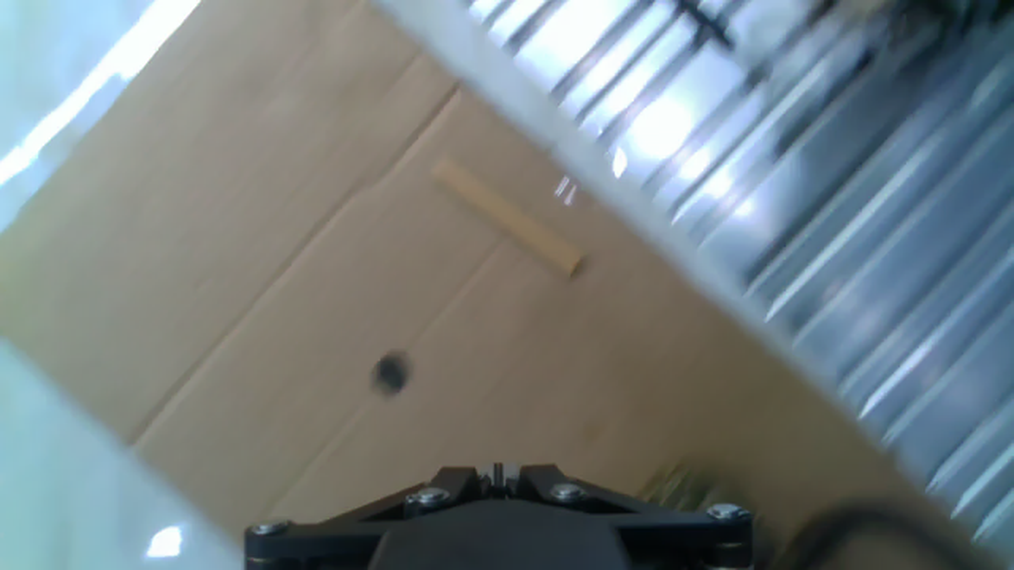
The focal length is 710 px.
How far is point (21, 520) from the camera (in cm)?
42.6
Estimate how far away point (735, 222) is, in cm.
43.5
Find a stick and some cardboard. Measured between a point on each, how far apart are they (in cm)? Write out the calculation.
Stick: pixel (507, 217), depth: about 42.6 cm
Cardboard: pixel (285, 238), depth: about 42.4 cm
Offset across the image: about 13.2 cm
Depth offset = 42.6 - 42.4 = 0.2 cm
Straight-line distance = sqrt(offset across the image^2 + depth offset^2) = sqrt(13.2^2 + 0.2^2) = 13.2 cm
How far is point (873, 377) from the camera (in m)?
0.432
